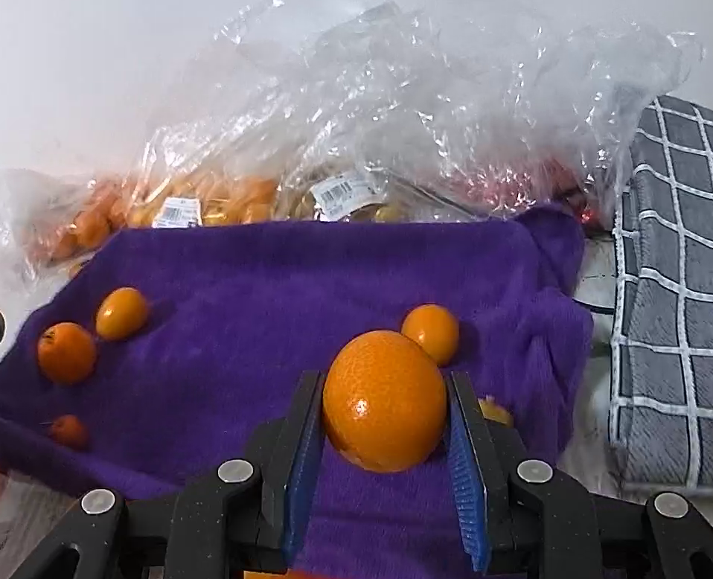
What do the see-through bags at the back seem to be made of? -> Thin clear plastic
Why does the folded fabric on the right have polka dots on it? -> It doesn't have polka dots; it's grey with a grid of white lines.
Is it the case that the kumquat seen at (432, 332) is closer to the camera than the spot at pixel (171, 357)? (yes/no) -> yes
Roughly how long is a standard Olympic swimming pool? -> 50 metres
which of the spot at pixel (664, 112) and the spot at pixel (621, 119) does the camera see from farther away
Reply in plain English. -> It's the spot at pixel (664, 112).
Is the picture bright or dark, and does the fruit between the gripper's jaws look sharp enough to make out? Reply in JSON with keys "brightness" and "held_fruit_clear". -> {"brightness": "bright", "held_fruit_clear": true}
